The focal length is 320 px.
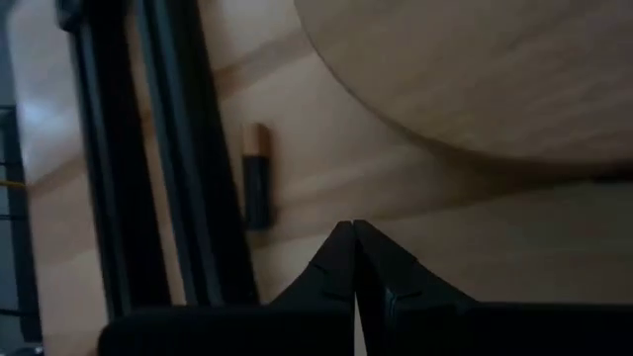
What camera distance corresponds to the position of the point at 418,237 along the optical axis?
0.344 feet

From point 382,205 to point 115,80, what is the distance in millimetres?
155

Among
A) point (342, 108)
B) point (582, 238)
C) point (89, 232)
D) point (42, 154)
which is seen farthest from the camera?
point (42, 154)

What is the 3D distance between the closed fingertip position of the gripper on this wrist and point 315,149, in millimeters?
36

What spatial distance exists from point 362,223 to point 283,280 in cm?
4.7

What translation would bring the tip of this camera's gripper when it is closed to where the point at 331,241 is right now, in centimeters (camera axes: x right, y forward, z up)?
(-0.7, -2.3, 0.3)

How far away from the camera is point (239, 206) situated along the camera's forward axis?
13.9cm

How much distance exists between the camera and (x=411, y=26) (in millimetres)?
75

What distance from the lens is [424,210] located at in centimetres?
10.4

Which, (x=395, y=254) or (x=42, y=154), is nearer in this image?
(x=395, y=254)

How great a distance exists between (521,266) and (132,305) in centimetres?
15.7

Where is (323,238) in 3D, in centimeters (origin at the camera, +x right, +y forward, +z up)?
(0.2, 12.1, -2.2)

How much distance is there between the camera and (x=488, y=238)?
9.6 centimetres

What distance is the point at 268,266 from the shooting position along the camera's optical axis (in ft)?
0.433

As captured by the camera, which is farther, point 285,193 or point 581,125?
point 285,193

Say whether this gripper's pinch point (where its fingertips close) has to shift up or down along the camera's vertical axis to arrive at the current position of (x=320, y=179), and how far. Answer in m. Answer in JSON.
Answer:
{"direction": "up", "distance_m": 0.020}

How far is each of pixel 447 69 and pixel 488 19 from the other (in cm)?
1.3

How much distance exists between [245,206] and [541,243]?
0.338 feet

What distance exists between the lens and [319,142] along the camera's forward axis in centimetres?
12.2

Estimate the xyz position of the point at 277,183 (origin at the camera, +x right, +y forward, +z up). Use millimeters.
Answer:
(-17, 130, -1)

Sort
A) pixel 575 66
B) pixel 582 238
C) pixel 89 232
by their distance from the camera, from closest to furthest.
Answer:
pixel 575 66 → pixel 582 238 → pixel 89 232

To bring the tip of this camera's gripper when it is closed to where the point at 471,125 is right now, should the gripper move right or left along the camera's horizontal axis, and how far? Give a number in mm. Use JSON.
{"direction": "right", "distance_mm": 23}

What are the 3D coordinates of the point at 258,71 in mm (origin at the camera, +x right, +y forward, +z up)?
(-26, 136, 46)

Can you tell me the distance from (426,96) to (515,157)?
2.3 centimetres

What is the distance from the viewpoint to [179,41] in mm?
138

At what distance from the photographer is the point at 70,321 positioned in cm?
19.9
